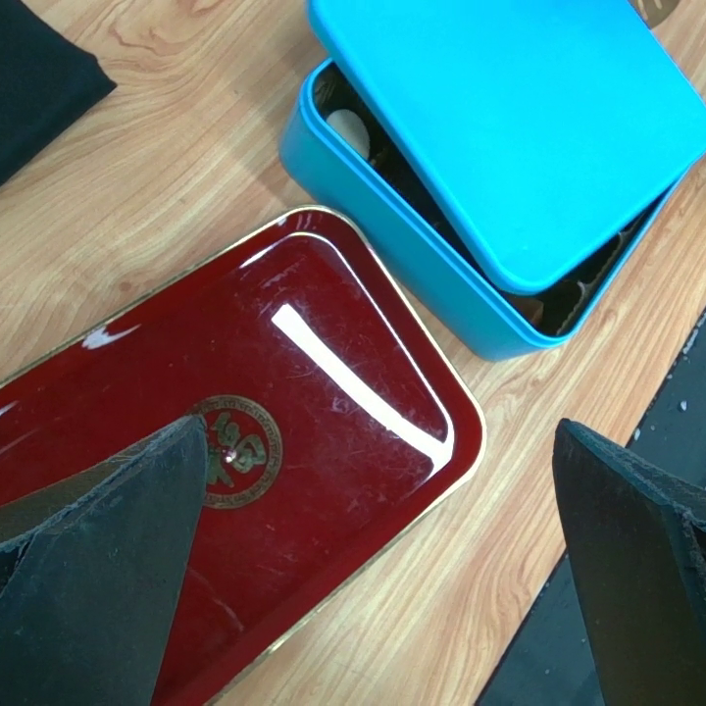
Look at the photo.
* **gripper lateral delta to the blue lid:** 3.2 inches right
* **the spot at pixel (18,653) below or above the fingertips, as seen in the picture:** Below
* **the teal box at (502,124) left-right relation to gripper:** Right
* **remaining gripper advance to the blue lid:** 8.8 inches
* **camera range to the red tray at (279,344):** 13.0 inches
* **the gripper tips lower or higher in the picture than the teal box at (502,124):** Lower
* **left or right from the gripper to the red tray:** Left
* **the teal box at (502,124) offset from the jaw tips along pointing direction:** 8.3 inches
